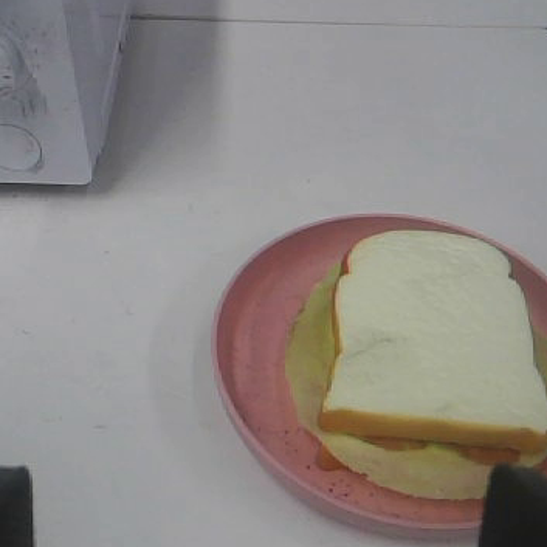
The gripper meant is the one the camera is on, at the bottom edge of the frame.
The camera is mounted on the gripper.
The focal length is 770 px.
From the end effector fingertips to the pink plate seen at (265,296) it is 34 centimetres.
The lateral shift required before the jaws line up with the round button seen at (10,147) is 15 centimetres left.
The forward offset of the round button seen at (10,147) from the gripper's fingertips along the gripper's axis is 40 centimetres.
